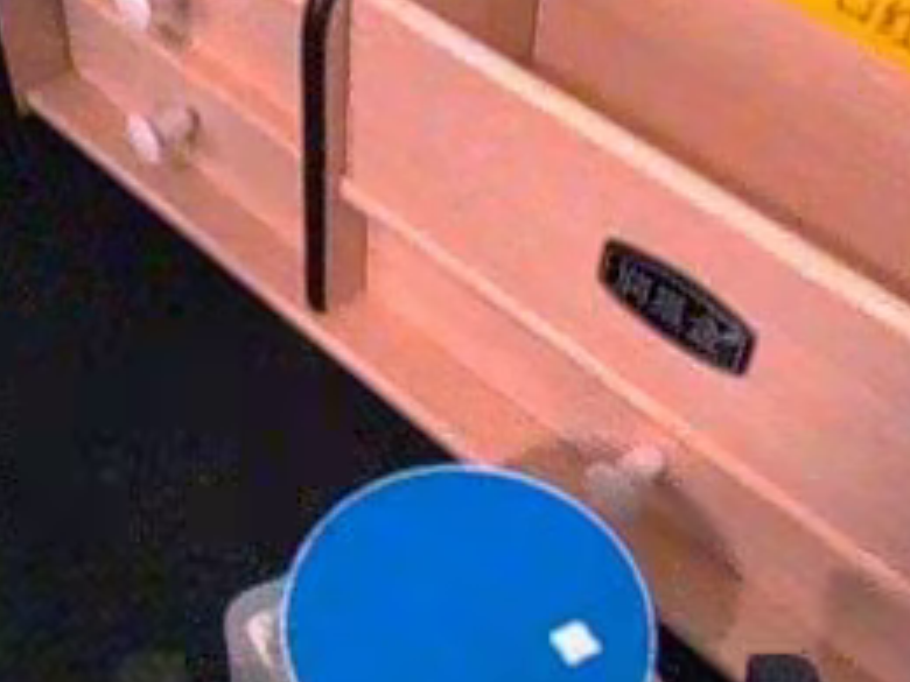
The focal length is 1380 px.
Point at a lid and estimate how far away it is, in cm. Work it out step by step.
Pixel: (467, 613)
Endpoints: (285, 633), (652, 633)
Span in pixels = 652 − 285 = 367 px
Physical span ≈ 5.2 cm
Distance from the camera = focal length × physical span ÷ span in pixels = 1380 × 5.2 ÷ 367 = 19.6 cm
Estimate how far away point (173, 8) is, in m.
0.297
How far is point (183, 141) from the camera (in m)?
0.319
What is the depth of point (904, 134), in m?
0.243
